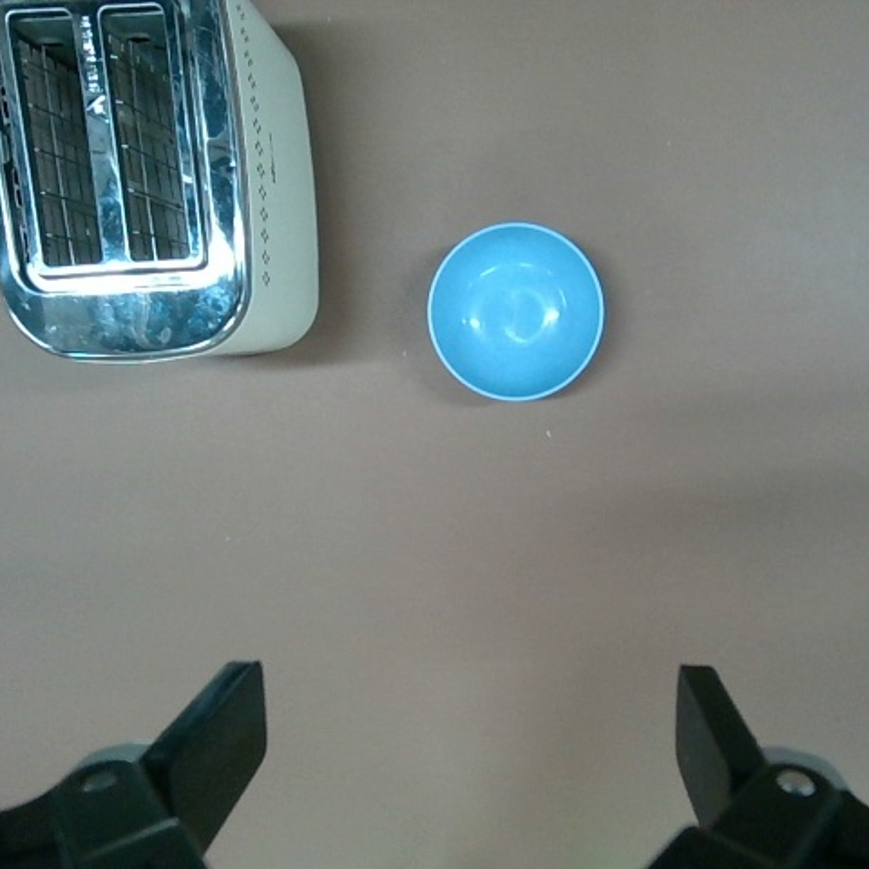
**Horizontally in the photo, is the path from the blue bowl seen at column 518, row 308 to the toaster to the right or to the left?
A) right
B) left**
B

**Does a 25 centimetres forward stroke of the gripper leave the fingertips short of the blue bowl seen at column 518, row 308?
A) No
B) Yes**
B

**To place the blue bowl seen at column 518, row 308 at the toaster, would a person move it down or up in the picture?
A) down
B) up**
B

